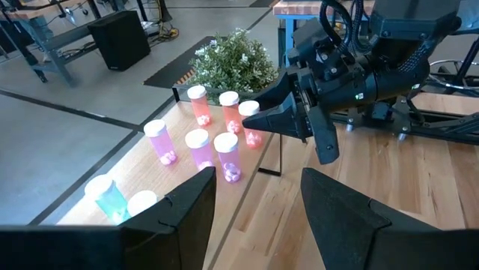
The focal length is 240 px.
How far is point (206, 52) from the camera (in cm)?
50.5
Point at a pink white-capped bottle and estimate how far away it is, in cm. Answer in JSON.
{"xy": [197, 91], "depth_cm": 36.0}
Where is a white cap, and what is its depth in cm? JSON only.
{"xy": [227, 139], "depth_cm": 27.0}
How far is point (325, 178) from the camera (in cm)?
9.1
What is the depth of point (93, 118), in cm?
227.3
